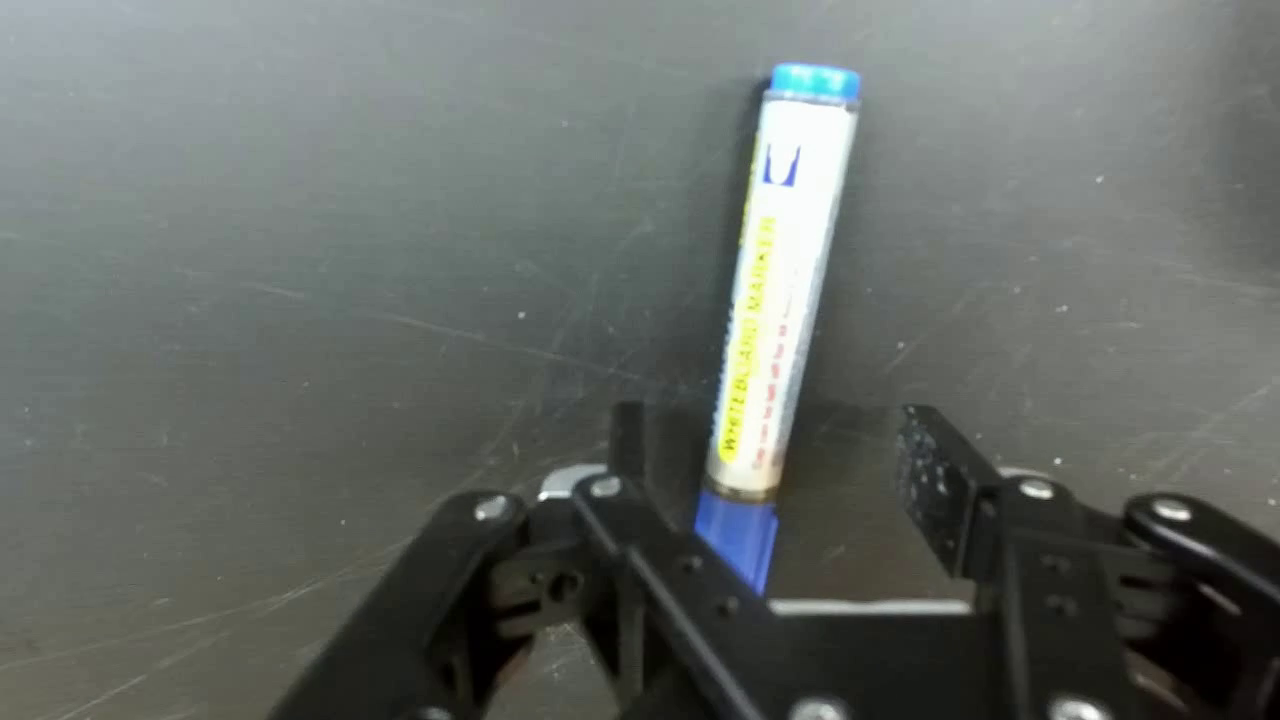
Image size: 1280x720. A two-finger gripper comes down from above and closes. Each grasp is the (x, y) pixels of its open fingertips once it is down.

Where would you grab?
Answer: [[670, 324], [844, 339]]

